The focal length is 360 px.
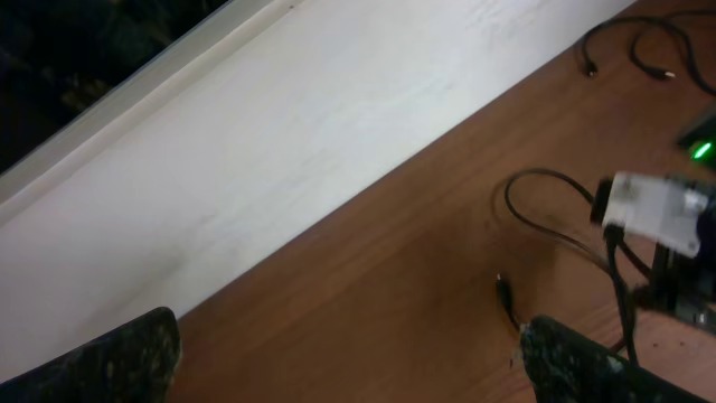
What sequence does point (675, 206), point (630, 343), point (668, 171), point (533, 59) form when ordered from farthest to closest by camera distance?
point (533, 59)
point (668, 171)
point (630, 343)
point (675, 206)

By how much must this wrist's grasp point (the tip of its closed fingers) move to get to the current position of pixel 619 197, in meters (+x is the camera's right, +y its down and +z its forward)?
(0.236, -0.038, 0.230)

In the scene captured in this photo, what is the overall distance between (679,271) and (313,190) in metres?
0.51

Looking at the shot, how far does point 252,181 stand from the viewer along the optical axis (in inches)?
23.11

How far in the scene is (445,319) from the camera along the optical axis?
54.4 cm

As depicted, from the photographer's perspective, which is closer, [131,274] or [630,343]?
[630,343]

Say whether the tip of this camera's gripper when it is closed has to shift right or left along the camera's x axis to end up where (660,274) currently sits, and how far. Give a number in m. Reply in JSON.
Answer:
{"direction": "right", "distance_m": 0.263}

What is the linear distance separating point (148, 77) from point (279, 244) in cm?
38.1

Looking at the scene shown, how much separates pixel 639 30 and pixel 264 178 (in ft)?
2.34

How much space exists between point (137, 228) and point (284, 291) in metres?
0.27

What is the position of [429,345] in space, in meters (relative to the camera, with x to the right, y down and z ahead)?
(0.103, 0.212, 0.535)

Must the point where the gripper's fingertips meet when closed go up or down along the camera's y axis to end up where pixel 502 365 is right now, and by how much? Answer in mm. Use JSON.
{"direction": "down", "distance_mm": 187}

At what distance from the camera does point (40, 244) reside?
50.2 cm

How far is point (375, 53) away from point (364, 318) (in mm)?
411

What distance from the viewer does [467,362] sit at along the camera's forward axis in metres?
0.51

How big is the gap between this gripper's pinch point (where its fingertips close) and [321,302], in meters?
0.56

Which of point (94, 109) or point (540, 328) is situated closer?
point (540, 328)

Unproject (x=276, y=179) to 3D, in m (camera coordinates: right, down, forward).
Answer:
(-0.137, -0.037, 0.605)

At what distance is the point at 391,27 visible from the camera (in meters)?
0.50

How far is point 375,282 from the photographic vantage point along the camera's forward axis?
2.020ft

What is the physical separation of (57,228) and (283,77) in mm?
376

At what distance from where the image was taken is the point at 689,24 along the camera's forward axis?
616 mm

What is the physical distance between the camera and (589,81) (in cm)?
64.0

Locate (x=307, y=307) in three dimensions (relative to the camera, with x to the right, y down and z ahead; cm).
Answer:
(-9.2, 18.7, 64.5)

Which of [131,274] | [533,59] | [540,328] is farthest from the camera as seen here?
[533,59]

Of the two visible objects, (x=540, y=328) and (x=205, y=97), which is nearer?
(x=540, y=328)

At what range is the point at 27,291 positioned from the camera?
0.55 metres
